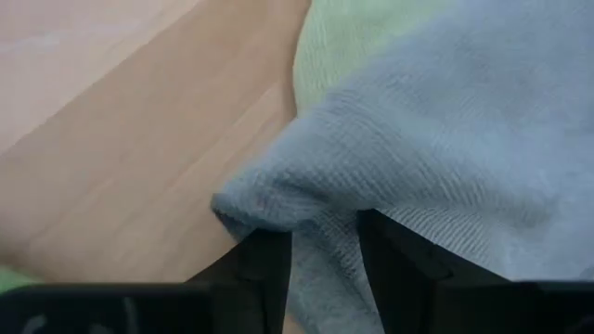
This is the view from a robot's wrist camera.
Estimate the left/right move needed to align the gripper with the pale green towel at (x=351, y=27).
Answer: right: 1.3 centimeters
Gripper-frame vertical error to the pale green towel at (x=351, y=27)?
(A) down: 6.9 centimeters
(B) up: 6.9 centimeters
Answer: B
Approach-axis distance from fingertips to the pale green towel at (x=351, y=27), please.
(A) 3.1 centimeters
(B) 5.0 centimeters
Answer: B
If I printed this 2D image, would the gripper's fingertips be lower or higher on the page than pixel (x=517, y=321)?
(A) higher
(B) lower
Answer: A
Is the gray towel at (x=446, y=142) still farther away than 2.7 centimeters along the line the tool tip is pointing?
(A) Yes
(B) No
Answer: B
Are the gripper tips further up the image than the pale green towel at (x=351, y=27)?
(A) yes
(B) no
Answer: B
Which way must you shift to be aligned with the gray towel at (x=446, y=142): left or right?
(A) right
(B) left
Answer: A
